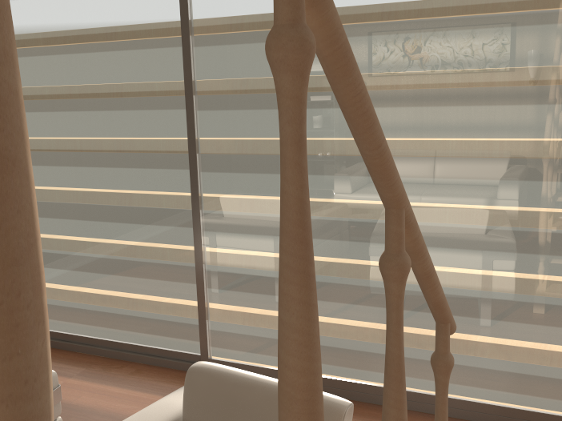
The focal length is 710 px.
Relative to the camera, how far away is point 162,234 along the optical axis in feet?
12.9

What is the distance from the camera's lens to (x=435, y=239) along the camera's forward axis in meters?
3.30

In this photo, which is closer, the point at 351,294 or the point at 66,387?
the point at 351,294

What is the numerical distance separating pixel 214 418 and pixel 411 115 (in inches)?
66.4

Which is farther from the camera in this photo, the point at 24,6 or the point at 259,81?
the point at 24,6

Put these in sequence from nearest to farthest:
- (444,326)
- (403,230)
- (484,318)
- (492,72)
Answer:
(403,230)
(444,326)
(492,72)
(484,318)

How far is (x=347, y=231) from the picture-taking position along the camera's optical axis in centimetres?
346

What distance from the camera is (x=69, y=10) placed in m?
3.87

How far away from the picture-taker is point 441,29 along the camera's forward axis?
3.11 meters

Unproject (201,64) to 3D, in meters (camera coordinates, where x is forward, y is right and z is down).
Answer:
(3.59, -0.40, -0.74)

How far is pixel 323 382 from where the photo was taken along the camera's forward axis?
3669mm

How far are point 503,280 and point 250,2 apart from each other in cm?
174

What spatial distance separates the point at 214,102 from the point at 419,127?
1041 mm

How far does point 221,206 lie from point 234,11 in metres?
0.98

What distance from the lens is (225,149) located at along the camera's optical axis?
3.63m

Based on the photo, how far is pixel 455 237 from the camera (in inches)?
128

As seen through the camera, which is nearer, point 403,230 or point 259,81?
point 403,230

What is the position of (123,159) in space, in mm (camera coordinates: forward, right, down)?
(3924, -879, -284)

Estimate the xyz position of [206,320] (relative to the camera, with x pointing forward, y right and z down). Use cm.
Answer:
(388, -41, 61)

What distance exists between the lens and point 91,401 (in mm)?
3659

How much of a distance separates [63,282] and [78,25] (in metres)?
1.54

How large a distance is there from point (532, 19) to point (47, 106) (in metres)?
2.62

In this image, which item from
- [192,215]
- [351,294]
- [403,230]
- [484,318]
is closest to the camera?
[403,230]
